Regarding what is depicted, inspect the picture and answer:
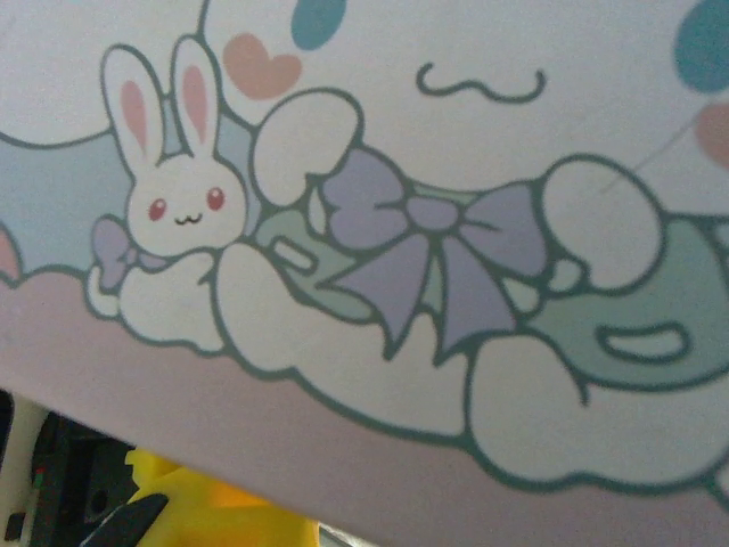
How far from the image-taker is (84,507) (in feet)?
0.41

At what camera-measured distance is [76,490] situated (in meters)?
0.13

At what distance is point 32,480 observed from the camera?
0.14m

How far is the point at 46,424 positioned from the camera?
0.14 m

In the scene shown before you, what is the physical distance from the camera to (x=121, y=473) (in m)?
0.12
